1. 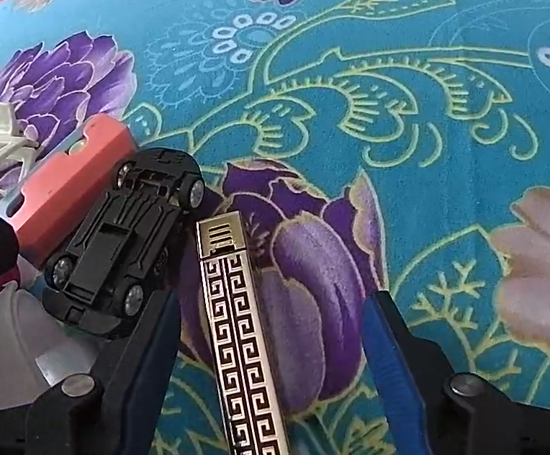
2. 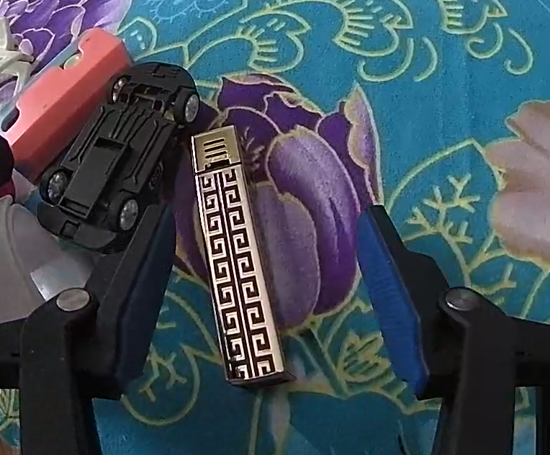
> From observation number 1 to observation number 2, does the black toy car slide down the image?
No
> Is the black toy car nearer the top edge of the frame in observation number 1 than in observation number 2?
No
